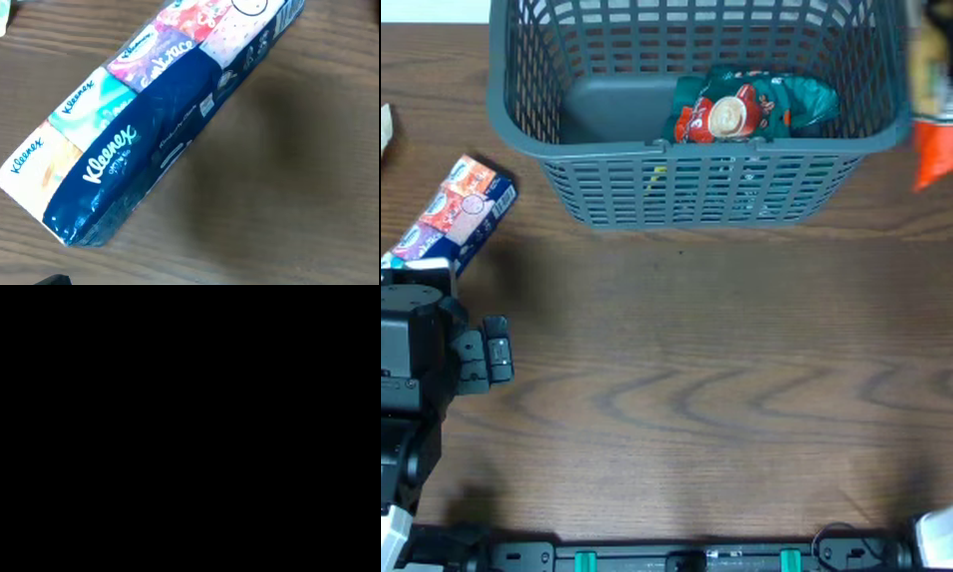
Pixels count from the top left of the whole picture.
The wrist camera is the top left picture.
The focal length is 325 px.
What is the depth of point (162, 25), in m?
0.23
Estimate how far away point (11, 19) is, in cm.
30.9
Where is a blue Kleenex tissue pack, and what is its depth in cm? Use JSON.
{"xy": [138, 131], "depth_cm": 21.5}
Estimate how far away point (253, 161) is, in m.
0.27
